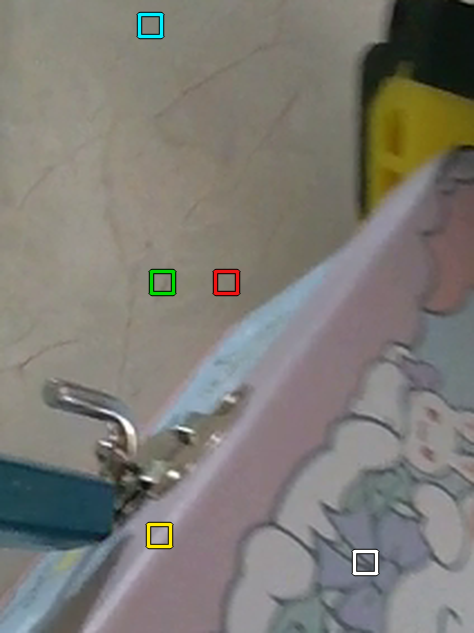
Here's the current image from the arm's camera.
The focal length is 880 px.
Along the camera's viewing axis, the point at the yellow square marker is 99 mm out.
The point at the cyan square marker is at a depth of 246 mm.
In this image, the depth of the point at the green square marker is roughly 212 mm.
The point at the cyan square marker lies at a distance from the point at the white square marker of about 176 mm.
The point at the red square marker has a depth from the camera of 224 mm.
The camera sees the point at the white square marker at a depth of 112 mm.
